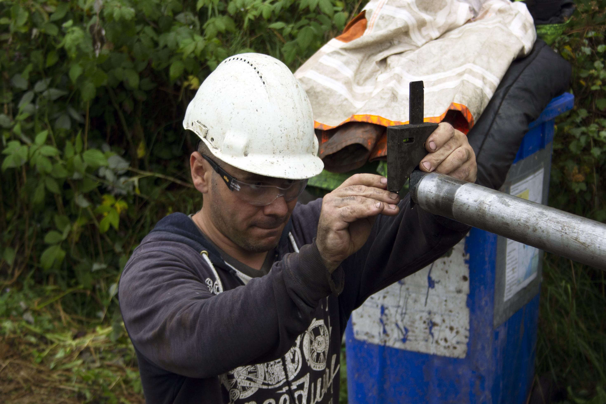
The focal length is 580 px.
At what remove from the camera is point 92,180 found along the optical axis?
13.0 feet

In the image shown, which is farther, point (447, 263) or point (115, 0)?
point (115, 0)

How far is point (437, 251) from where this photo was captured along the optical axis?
5.50 ft

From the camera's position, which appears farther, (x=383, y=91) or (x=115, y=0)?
(x=115, y=0)

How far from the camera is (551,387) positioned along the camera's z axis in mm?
3039

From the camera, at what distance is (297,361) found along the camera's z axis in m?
1.77

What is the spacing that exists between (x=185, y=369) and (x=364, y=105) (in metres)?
1.36

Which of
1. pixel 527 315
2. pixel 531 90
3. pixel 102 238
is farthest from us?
pixel 102 238

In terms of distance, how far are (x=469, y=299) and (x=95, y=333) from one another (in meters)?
2.69

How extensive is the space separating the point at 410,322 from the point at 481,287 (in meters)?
0.34

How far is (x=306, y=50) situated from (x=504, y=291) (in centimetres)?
175

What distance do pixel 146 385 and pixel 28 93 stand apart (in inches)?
120

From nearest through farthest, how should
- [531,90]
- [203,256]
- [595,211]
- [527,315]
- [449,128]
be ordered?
[449,128], [203,256], [531,90], [527,315], [595,211]

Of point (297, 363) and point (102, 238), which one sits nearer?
point (297, 363)

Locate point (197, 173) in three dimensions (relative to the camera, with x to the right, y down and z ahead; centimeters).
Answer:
(-34, -9, 187)

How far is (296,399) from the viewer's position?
1.76 m

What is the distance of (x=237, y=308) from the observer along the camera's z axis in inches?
49.4

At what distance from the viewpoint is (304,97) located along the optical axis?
5.82 ft

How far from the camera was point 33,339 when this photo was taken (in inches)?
153

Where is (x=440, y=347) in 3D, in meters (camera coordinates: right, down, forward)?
(0.58, 0.61, 2.46)

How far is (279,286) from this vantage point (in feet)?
4.09

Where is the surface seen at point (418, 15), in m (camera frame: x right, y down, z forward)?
(0.49, -0.79, 2.48)

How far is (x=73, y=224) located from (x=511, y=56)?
3.19 m
